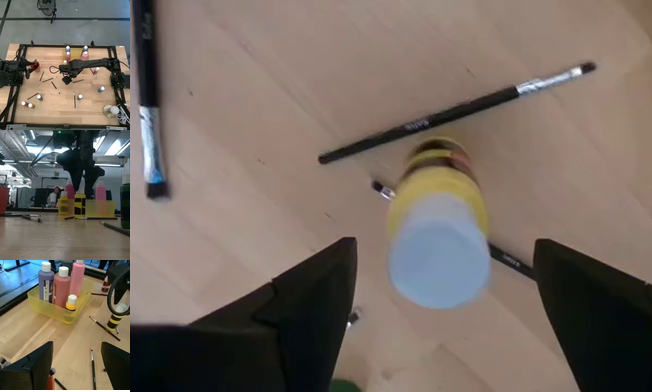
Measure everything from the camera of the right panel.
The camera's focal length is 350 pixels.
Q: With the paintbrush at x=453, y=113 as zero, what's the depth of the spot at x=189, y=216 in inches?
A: About 1.6 in further away.
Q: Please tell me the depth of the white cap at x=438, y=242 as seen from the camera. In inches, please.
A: The depth is 3.5 in.
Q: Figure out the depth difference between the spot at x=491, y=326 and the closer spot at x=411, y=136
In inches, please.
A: 1.3 in, approximately.
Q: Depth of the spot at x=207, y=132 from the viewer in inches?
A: Its depth is about 7.6 in.
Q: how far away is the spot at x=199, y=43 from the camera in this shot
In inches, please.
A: 7.0 in.
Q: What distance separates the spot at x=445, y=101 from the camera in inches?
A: 6.7 in from the camera.
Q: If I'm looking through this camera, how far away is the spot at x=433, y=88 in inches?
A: Estimated at 6.7 in.
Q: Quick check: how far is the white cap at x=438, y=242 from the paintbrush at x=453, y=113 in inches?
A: It comes to 3.8 in.
